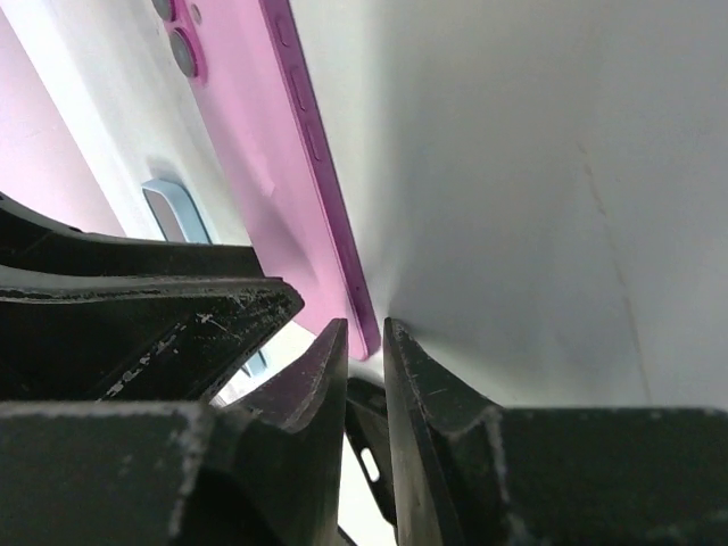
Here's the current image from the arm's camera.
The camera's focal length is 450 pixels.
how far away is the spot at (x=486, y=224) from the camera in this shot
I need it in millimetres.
102 mm
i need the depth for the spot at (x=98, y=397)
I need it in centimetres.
13.3 cm
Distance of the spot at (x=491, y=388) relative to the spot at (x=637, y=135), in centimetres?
8.1 cm
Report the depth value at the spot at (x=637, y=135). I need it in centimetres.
7.0 cm
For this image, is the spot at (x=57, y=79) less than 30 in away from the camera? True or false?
true
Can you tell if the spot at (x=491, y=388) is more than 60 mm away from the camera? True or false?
true
